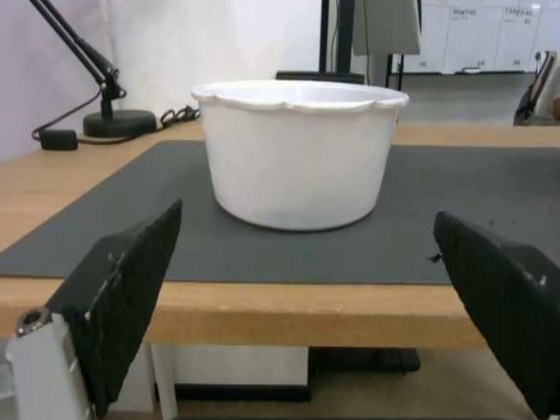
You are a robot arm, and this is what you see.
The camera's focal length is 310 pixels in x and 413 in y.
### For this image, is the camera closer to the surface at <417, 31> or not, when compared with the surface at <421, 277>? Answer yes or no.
No.

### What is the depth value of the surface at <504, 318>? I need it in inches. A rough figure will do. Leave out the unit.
3

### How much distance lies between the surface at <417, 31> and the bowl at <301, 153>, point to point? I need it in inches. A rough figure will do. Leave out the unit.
67

